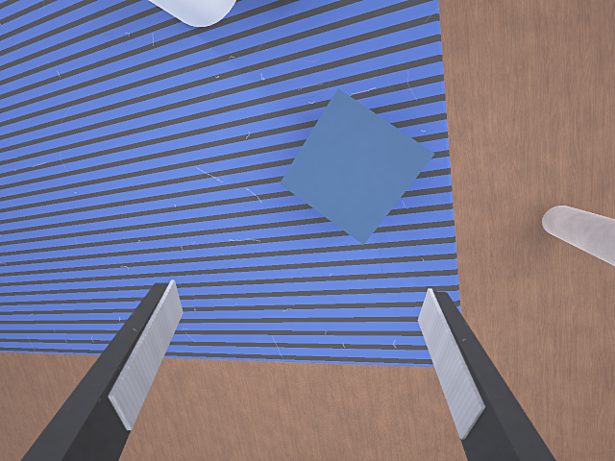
1. What is the distance between the camera and the cube at (355, 166) (inches)? Use a full sentence.
Looking through the camera, the cube at (355, 166) is about 6.8in away.
2. What is the distance between the camera and point (332, 70) (inches)? Use a full sentence.
Looking through the camera, point (332, 70) is about 8.8in away.
3. What is the distance between the camera and point (118, 275) (inches)? Use a full sentence.
Looking through the camera, point (118, 275) is about 12.7in away.
4. What is the distance between the camera and point (58, 356) (inches)? Use a full sentence.
Looking through the camera, point (58, 356) is about 66.9in away.
